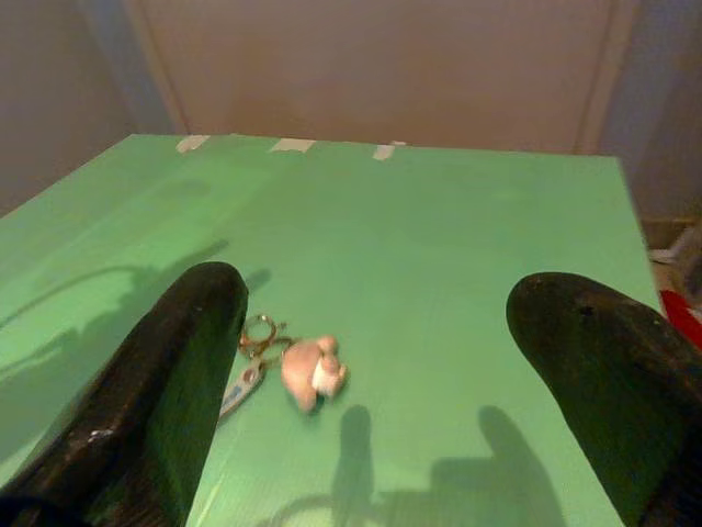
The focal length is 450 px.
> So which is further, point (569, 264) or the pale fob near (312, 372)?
Point (569, 264)
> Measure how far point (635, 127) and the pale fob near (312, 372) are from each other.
Approximately 90.9 cm
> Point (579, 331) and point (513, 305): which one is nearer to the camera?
Point (579, 331)
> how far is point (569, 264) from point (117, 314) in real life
Approximately 34.1 cm
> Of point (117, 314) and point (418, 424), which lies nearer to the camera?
Point (418, 424)
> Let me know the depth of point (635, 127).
Approximately 86.6 cm
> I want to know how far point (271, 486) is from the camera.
Approximately 22.5 cm
